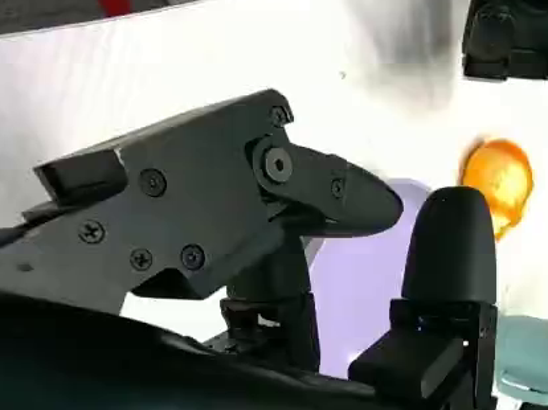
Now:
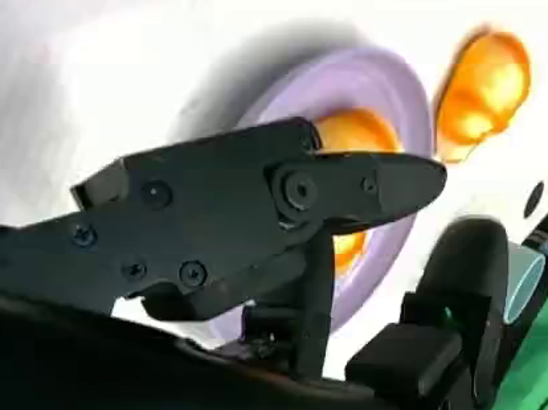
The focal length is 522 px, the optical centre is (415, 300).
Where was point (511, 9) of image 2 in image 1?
[498, 119]
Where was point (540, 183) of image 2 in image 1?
out of view
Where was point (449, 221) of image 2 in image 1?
hidden
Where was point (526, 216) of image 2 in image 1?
out of view
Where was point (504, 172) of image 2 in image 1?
[529, 259]
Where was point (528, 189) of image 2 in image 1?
out of view
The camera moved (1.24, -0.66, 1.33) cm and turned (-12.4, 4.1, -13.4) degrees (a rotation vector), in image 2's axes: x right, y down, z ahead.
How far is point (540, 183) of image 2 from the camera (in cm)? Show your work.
In image 1: out of view, so can't triangulate
Depth ≈ 74.4 cm
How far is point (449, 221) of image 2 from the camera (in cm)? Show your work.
In image 1: hidden, so can't triangulate
Depth ≈ 53.5 cm
